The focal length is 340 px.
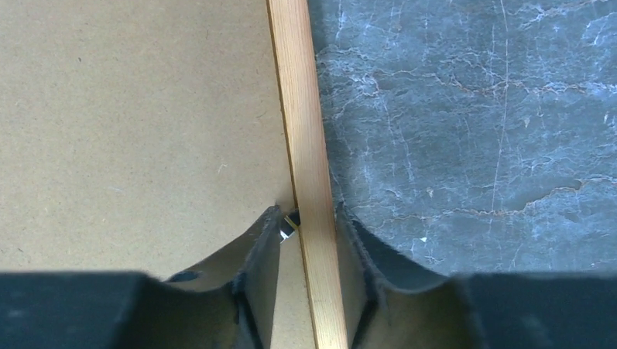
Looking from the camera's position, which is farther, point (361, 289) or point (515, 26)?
point (515, 26)

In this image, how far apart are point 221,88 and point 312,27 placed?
0.05 m

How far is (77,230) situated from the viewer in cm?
16.1

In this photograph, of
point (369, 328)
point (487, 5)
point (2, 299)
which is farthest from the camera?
point (487, 5)

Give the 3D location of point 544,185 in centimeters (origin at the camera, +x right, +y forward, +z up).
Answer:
(11.8, 16.5, -0.5)

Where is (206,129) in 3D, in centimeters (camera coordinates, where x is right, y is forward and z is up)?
(-4.8, 15.7, 2.1)

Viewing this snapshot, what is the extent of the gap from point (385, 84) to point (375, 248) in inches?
3.53

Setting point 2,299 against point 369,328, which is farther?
point 369,328

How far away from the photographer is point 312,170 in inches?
5.88

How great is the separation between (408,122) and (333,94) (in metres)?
0.04

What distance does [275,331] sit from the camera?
0.552 ft

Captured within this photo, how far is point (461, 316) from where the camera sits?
3.2 cm

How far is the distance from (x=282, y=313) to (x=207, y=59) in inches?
4.99

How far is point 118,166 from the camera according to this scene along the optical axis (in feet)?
0.52

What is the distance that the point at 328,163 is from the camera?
0.16 metres

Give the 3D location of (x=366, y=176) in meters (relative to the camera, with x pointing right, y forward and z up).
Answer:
(0.028, 0.162, -0.001)

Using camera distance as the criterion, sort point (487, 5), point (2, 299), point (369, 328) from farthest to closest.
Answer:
point (487, 5) > point (369, 328) > point (2, 299)

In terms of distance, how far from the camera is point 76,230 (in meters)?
0.16

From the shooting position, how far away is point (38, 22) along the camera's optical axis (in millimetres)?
148

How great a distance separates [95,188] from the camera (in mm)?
159

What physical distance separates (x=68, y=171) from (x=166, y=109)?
0.06m

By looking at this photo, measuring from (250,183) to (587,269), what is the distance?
179 millimetres

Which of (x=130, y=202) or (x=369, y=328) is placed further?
(x=130, y=202)
